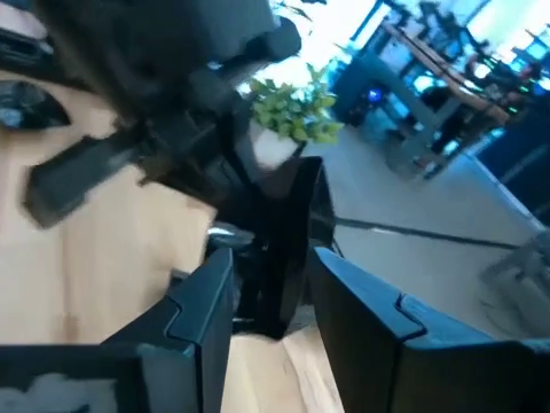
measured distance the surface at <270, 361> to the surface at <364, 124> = 365 cm
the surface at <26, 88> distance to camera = 42 cm
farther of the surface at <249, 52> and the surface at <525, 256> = the surface at <525, 256>
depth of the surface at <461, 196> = 389 cm
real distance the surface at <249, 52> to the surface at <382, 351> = 19 cm
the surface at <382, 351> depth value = 7 cm
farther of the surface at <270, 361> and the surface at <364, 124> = the surface at <364, 124>
